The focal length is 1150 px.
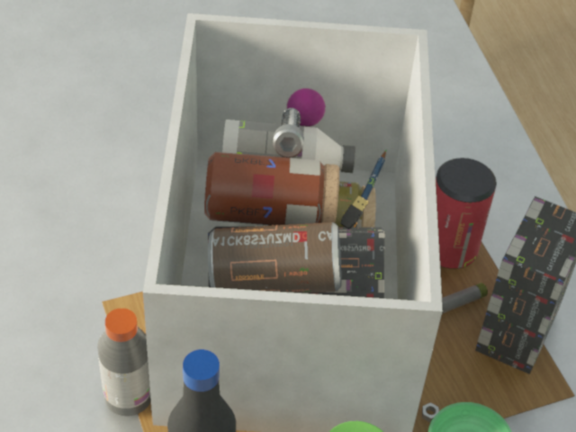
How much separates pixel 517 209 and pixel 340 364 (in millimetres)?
417

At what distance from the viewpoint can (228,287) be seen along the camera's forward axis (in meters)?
1.085

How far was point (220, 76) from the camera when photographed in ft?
4.283

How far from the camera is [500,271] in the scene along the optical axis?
1.139 m

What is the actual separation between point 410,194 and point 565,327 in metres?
0.236

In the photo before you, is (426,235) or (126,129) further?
(126,129)

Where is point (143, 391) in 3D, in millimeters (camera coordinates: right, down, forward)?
(-144, 174, 1151)

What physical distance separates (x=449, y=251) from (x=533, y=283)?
17.6cm

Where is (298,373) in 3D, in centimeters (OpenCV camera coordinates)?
(1.0, 14.8, 108.5)

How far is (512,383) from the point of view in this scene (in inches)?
47.99

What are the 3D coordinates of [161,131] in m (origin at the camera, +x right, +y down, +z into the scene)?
(-0.158, -0.105, 1.444)

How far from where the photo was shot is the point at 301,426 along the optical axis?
3.791 feet

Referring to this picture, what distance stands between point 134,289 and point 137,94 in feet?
1.036

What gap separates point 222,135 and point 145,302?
40.4 cm

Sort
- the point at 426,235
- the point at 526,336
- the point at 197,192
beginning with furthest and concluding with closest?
the point at 197,192
the point at 526,336
the point at 426,235

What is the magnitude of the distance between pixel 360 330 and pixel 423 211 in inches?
5.68

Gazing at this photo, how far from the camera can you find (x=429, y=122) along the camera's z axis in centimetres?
115.8

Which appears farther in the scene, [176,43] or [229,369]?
[176,43]

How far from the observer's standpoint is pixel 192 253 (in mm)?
1311

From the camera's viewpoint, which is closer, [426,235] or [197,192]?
[426,235]

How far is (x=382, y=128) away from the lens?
4.443ft

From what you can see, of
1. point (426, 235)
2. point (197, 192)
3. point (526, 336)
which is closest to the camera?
point (426, 235)

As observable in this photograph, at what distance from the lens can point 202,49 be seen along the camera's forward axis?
1.277 m
